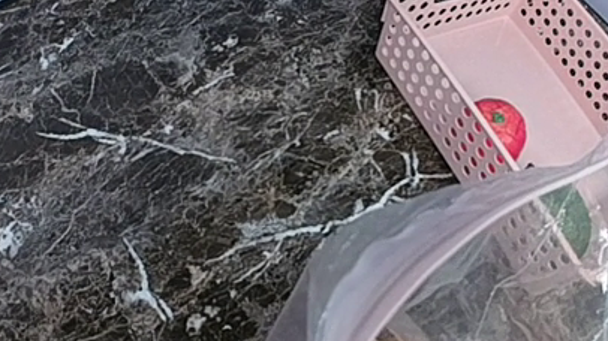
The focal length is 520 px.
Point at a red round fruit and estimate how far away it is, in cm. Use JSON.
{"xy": [502, 115], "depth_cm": 39.4}
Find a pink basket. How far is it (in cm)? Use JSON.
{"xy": [520, 41], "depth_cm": 53.7}
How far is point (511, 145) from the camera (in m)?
0.390
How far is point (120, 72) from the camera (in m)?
0.435
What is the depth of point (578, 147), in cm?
47.5
